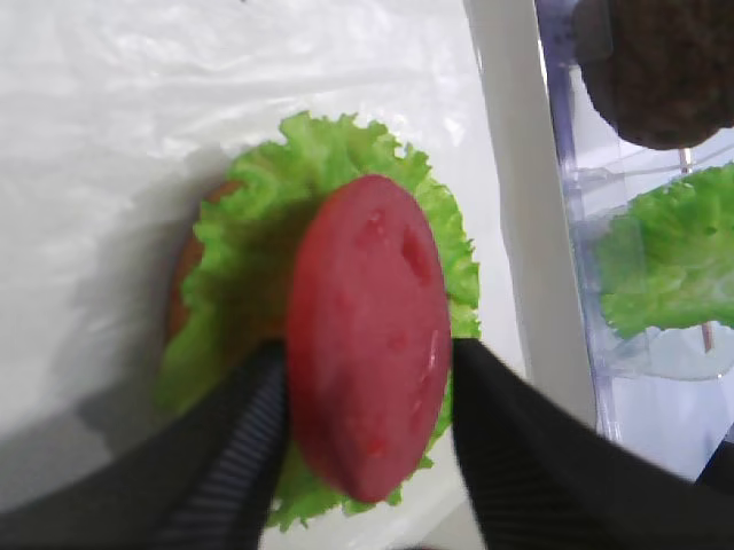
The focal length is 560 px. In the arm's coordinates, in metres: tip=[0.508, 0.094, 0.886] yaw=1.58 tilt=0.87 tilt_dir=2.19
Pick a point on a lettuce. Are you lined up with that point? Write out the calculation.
Lettuce: at (250, 232)
Where the gripper would land if lowered vertically: (373, 378)
Offset right in the picture ~ -0.013 m
Offset up in the picture ~ 0.033 m
Picture right, in the arm's axes = (cos(yaw), sin(yaw)) = (cos(1.58), sin(1.58)) = (-0.009, 1.000)
Picture up, in the arm's axes = (-sin(yaw), cos(yaw)) = (-1.000, -0.009)
Move = offset right * picture right + offset up * picture up = -0.013 * (-0.009, 1.000) + 0.033 * (-1.000, -0.009) = (-0.033, -0.013) m
Goal = tip + move = (0.508, 0.094) + (-0.033, -0.013) = (0.475, 0.081) m
Length of the move = sqrt((-0.033)**2 + (-0.013)**2) = 0.035 m
Lined up (within 0.02 m)? 0.035 >= 0.02, so no
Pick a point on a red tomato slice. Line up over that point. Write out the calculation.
Red tomato slice: at (368, 308)
Where the gripper would land if lowered vertically: (373, 378)
Offset right in the picture ~ -0.004 m
Offset up in the picture ~ 0.015 m
Picture right, in the arm's axes = (cos(yaw), sin(yaw)) = (cos(1.58), sin(1.58)) = (-0.009, 1.000)
Picture up, in the arm's axes = (-sin(yaw), cos(yaw)) = (-1.000, -0.009)
Move = offset right * picture right + offset up * picture up = -0.004 * (-0.009, 1.000) + 0.015 * (-1.000, -0.009) = (-0.015, -0.004) m
Goal = tip + move = (0.508, 0.094) + (-0.015, -0.004) = (0.493, 0.090) m
Length of the move = sqrt((-0.015)**2 + (-0.004)**2) = 0.016 m
Lined up before the move (within 0.02 m)? 0.016 < 0.02, so yes
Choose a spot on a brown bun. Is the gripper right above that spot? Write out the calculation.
Brown bun: at (192, 251)
Where the gripper would land if lowered vertically: (373, 378)
Offset right in the picture ~ -0.020 m
Offset up in the picture ~ 0.029 m
Picture right, in the arm's axes = (cos(yaw), sin(yaw)) = (cos(1.58), sin(1.58)) = (-0.009, 1.000)
Picture up, in the arm's axes = (-sin(yaw), cos(yaw)) = (-1.000, -0.009)
Move = offset right * picture right + offset up * picture up = -0.020 * (-0.009, 1.000) + 0.029 * (-1.000, -0.009) = (-0.029, -0.020) m
Goal = tip + move = (0.508, 0.094) + (-0.029, -0.020) = (0.479, 0.074) m
Length of the move = sqrt((-0.029)**2 + (-0.020)**2) = 0.035 m
Lined up (within 0.02 m)? 0.035 >= 0.02, so no
